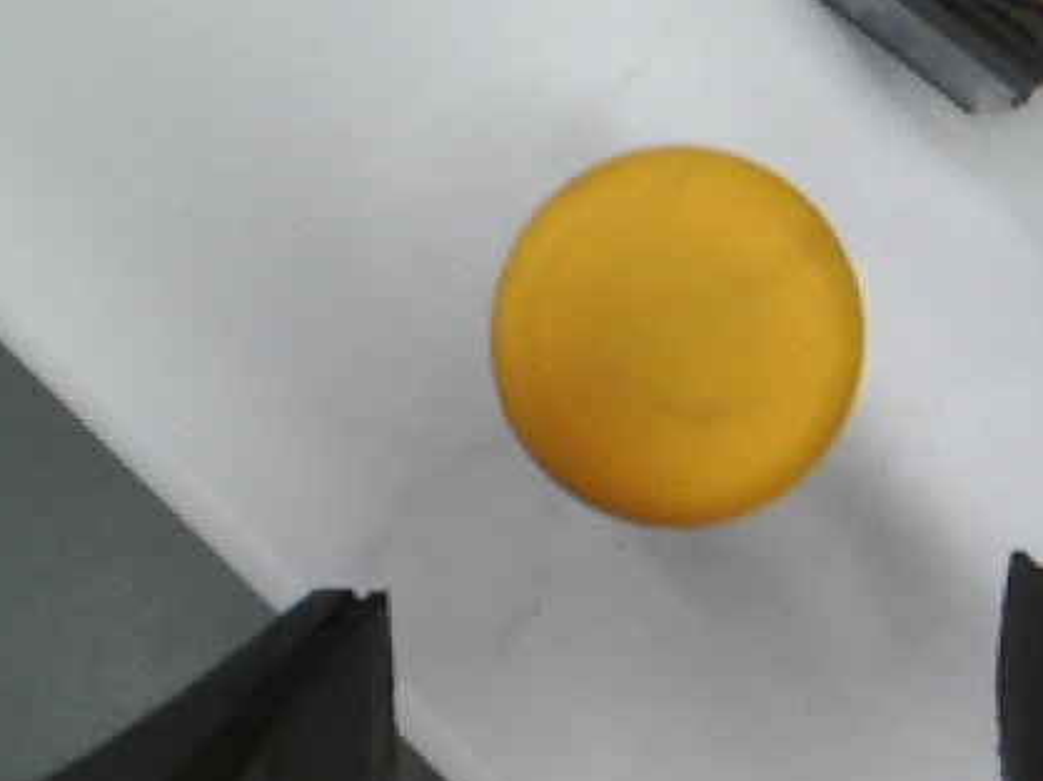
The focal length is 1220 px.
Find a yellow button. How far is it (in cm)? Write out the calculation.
Position in the image: (677, 313)
Opposite edges: (677, 148), (677, 522)
Apparent span = 522 - 148 = 374 px
True span ≈ 3.8 cm
Depth = focal length × true span / apparent span = 1220 × 3.8 / 374 = 12.4 cm
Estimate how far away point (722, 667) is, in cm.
20.2
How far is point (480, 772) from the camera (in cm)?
20.2
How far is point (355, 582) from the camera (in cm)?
19.7
